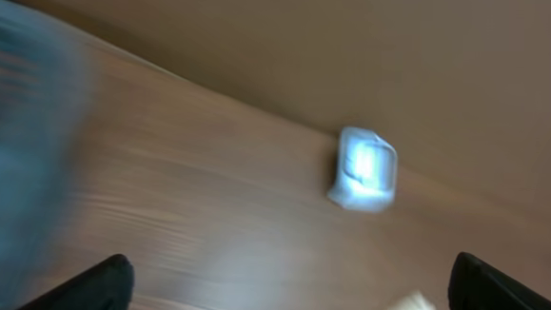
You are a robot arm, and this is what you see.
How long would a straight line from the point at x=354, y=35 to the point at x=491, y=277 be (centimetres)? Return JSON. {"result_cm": 45.0}
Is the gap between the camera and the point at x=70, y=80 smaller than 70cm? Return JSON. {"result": true}
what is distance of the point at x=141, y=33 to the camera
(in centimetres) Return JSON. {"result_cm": 56.1}
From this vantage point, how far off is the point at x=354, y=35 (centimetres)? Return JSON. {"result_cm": 45.7}
